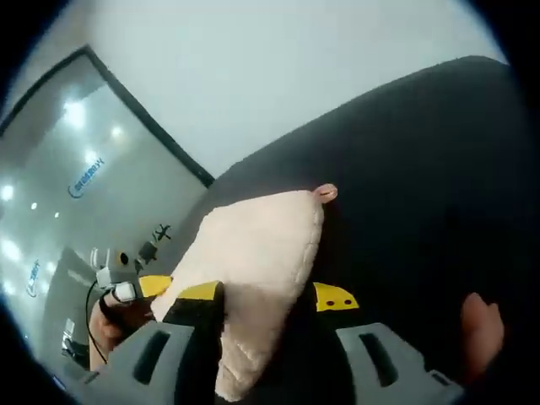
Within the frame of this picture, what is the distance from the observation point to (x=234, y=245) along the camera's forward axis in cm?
14.9

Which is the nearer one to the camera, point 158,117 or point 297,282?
point 297,282

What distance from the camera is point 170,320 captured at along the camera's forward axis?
0.058 metres

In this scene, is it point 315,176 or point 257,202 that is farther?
point 315,176

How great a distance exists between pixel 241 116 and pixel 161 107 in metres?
0.444

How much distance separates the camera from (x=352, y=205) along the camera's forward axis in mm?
144

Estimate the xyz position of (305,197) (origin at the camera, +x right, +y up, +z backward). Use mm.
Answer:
(30, 4, -147)

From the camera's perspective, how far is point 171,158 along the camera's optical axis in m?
0.821

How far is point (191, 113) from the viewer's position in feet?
2.007

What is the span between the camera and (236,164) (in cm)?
73.0

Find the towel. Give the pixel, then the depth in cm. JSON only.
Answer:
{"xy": [253, 253], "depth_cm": 13.1}

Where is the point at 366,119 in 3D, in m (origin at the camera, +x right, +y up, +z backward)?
(0.155, 0.132, -0.233)

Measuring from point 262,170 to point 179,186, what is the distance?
0.628 meters

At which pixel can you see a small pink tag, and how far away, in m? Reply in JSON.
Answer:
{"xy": [326, 193], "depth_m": 0.176}

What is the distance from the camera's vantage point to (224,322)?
9.2cm

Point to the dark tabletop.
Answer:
(422,169)

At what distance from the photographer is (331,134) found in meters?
0.288

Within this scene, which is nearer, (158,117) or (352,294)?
(352,294)

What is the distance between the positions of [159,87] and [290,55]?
1.896 feet

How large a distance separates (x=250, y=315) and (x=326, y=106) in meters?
0.487
